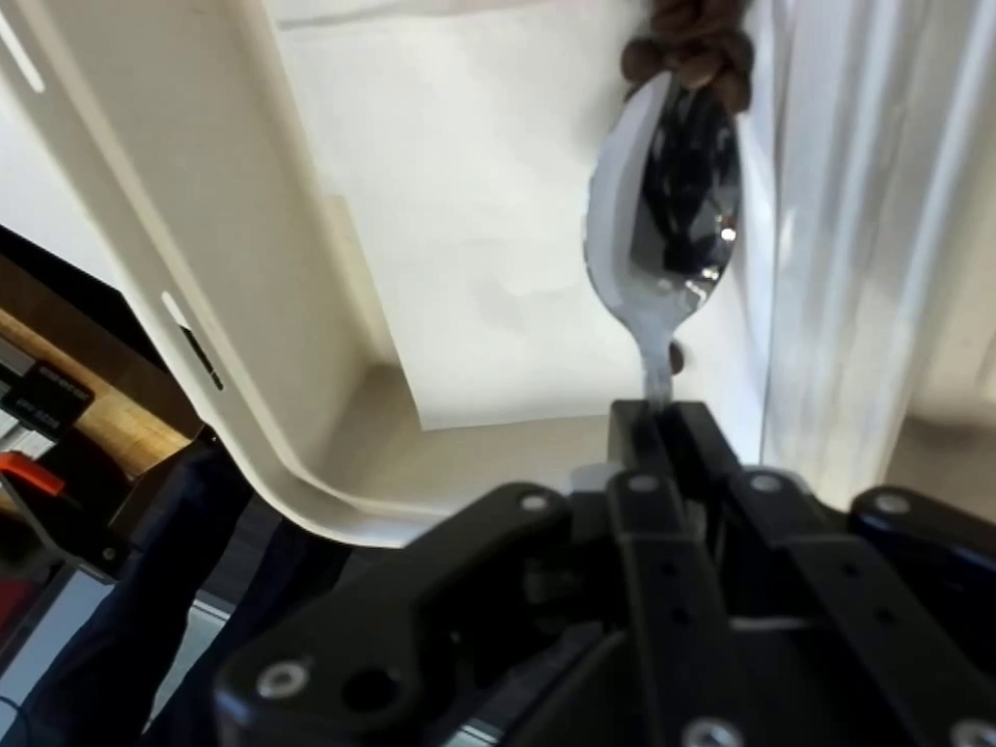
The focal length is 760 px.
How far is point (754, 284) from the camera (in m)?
0.192
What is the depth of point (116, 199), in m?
0.169
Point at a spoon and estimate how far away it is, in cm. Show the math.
Location: (665, 183)
Opposite edges: (586, 210), (727, 267)
Apparent span = √((727 − 586)² + (267 − 210)²) = 152 px
Real span ≈ 3.3 cm
Distance from the camera = focal length × real span ÷ apparent span = 760 × 3.3 ÷ 152 = 16.5 cm
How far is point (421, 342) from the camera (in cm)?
23.0
